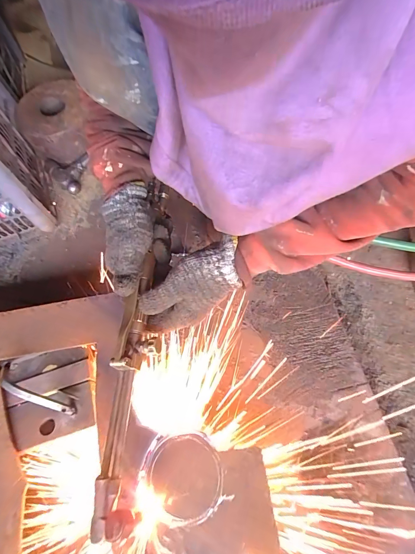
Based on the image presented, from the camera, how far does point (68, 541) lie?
1.290 ft

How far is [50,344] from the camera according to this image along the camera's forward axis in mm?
443

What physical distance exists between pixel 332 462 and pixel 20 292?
1.846ft

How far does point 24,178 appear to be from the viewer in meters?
0.563

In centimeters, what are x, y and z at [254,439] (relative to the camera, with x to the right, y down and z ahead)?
(6.3, 21.6, 41.7)

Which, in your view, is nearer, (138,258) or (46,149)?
(138,258)

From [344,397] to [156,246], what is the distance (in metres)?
0.331

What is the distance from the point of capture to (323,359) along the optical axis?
0.456m

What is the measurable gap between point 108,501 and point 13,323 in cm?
29.3

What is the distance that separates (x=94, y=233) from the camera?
1.989 feet

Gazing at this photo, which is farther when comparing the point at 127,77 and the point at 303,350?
the point at 303,350

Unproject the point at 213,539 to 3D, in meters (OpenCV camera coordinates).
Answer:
(0.007, 0.290, 0.345)

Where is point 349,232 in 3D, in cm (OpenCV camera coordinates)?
(14.8, -4.6, 32.5)

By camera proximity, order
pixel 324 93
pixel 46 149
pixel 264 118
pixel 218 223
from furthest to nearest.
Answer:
pixel 46 149 > pixel 218 223 > pixel 264 118 > pixel 324 93

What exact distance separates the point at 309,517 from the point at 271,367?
0.179 m

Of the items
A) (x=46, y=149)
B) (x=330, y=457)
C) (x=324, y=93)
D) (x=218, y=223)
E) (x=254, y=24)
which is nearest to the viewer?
(x=254, y=24)

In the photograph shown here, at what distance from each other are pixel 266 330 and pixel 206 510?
0.243 m

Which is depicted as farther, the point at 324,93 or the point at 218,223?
the point at 218,223

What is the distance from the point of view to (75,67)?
24.3cm

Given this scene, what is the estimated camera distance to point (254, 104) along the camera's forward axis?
181mm

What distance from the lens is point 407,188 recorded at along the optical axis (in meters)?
0.287

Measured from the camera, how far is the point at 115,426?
33.0cm

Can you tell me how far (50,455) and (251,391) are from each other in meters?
0.288
